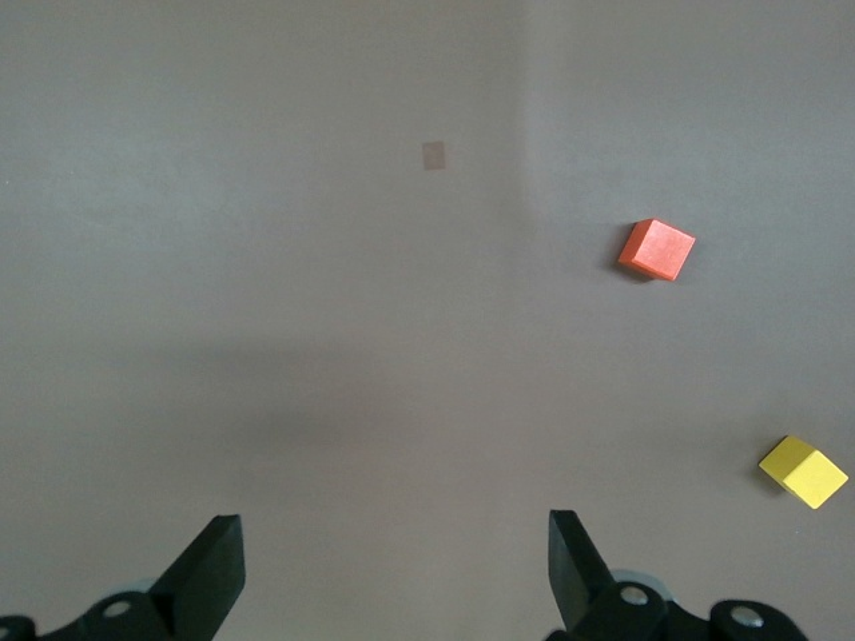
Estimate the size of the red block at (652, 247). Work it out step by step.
Real size ≈ 6.0 cm
Edge pixels: (630, 236), (683, 263)
Size in pixels = √((683 - 630)² + (263 - 236)²) = 59 px
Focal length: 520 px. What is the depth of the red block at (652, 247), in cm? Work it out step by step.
Depth = focal length × real size / size in pixels = 520 × 6.0 / 59 = 52.9 cm
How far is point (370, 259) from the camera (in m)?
0.581
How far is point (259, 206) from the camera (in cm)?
57.9
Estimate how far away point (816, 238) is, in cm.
55.7
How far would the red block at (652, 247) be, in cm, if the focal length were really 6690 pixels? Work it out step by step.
Depth = focal length × real size / size in pixels = 6690 × 6.0 / 59 = 680.3 cm
